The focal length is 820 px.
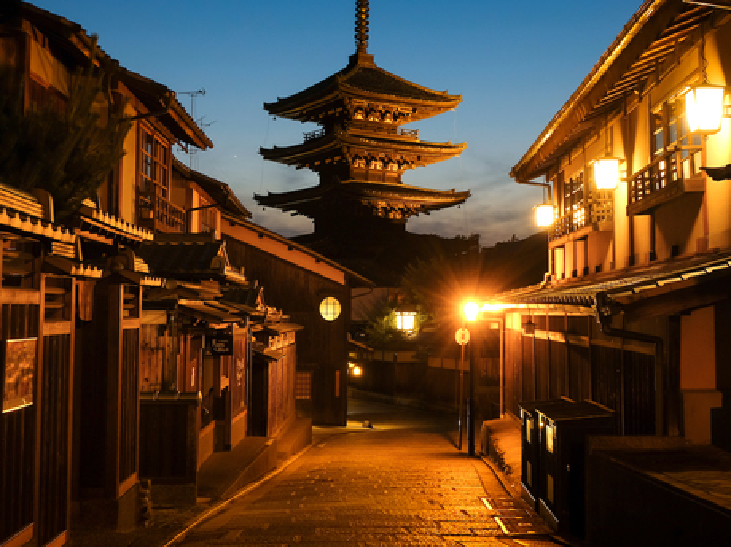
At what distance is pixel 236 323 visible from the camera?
20792mm

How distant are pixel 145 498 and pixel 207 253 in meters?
6.01

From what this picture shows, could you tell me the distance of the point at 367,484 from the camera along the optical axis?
16.6 meters

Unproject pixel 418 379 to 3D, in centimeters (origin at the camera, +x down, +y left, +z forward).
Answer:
(565, -283, 4423)

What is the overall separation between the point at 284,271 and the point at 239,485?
18271 millimetres

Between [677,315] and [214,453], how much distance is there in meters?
11.4

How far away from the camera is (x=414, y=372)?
4457cm

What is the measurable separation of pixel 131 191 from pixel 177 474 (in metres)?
8.53

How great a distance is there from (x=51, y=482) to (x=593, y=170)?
14.9 metres

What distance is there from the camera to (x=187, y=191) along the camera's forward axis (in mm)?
26892

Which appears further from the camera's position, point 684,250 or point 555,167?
point 555,167

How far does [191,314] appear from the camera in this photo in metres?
16.7

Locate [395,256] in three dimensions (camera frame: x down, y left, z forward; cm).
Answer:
(-96, -169, 4565)

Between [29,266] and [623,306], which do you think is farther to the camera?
[623,306]

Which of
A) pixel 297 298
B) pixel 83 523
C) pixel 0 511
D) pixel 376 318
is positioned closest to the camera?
pixel 0 511

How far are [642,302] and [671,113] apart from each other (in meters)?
6.15

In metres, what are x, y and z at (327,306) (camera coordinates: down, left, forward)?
(1.33, 1.58, 34.10)

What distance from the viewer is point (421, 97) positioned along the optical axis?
138 feet

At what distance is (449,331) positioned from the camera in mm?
43020

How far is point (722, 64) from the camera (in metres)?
13.0

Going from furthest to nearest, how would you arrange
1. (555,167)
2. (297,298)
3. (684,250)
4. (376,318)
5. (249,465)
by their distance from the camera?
(376,318), (297,298), (555,167), (249,465), (684,250)

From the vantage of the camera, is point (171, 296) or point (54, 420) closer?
point (54, 420)

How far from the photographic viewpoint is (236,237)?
1313 inches
